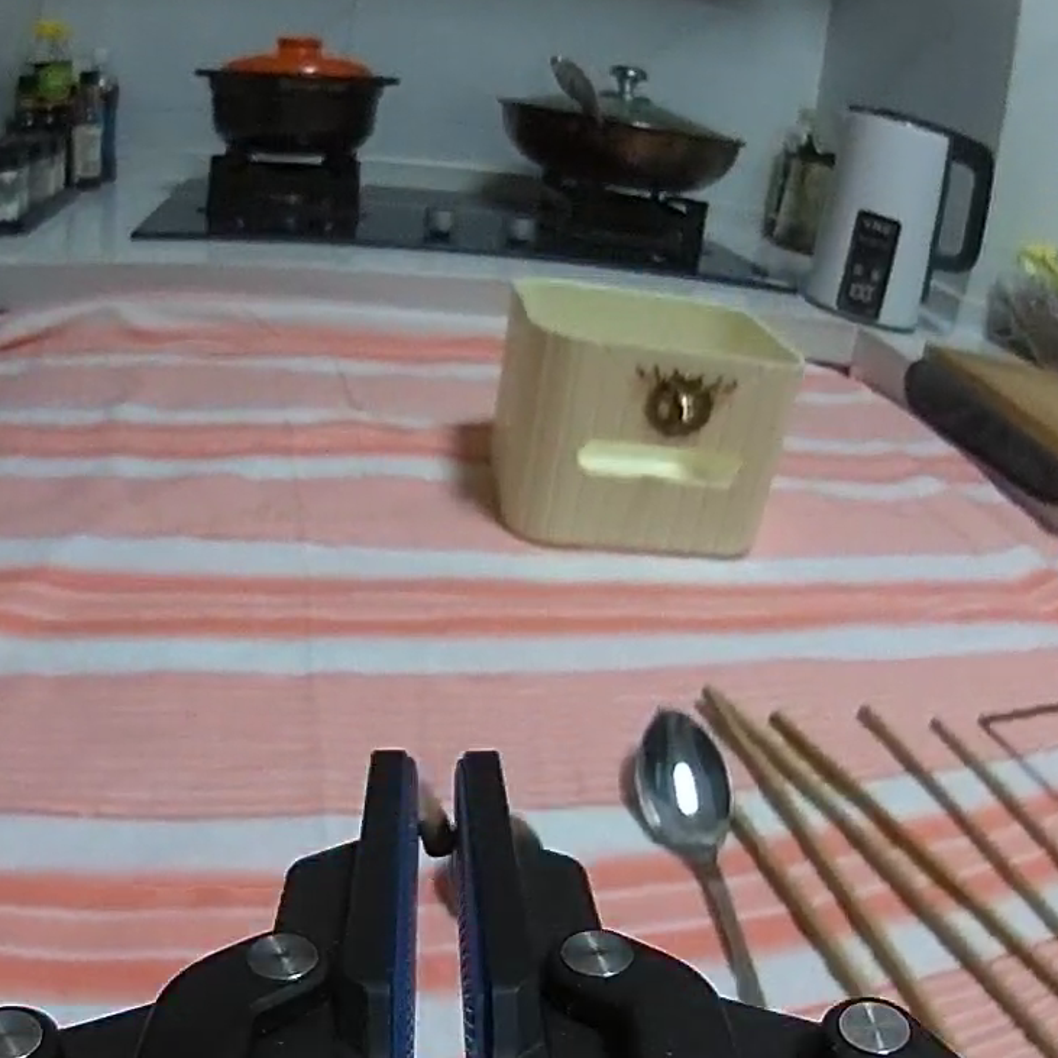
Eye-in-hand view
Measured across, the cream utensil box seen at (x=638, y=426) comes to 16.5 cm.
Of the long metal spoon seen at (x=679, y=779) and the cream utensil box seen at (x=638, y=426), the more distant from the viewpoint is the cream utensil box.
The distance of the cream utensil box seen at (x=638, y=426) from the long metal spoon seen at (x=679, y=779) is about 21.4 cm.
